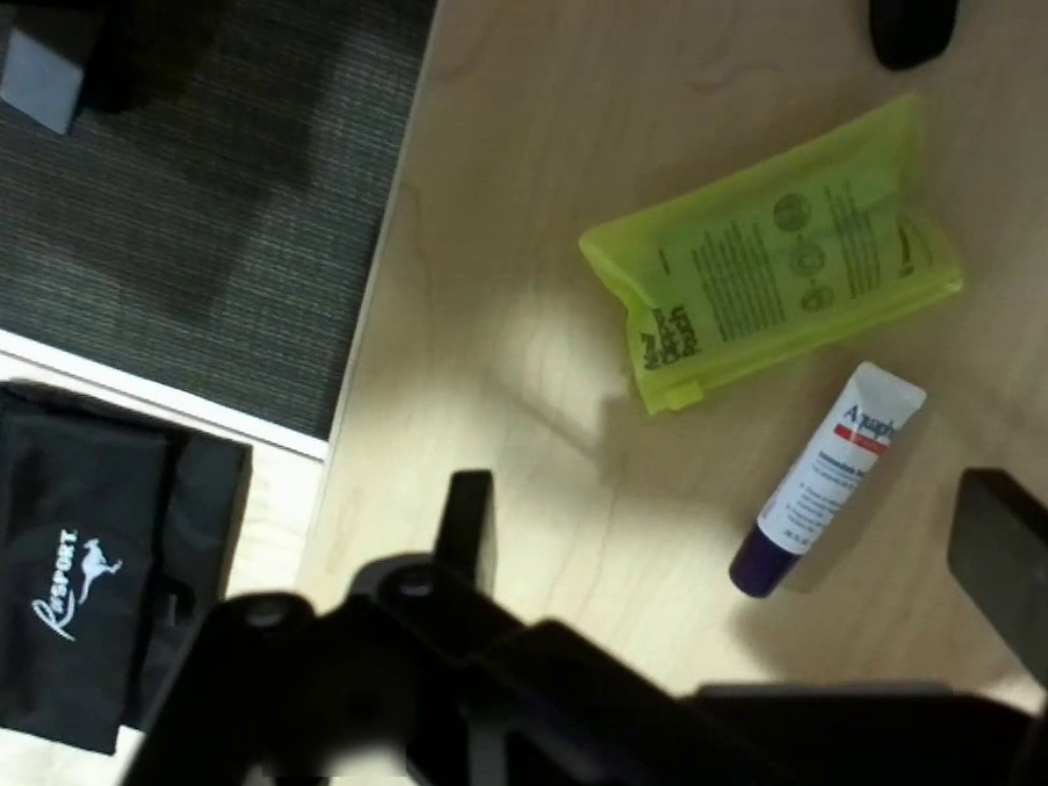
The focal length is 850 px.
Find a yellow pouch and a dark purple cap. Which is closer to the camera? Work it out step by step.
Yellow pouch: pixel (768, 256), depth: about 23.2 cm
Dark purple cap: pixel (764, 564), depth: about 27.4 cm
Compare the depths: 23.2 < 27.4
Closer: yellow pouch
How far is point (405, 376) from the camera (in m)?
0.268
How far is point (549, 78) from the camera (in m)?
0.235
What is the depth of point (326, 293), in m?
1.063
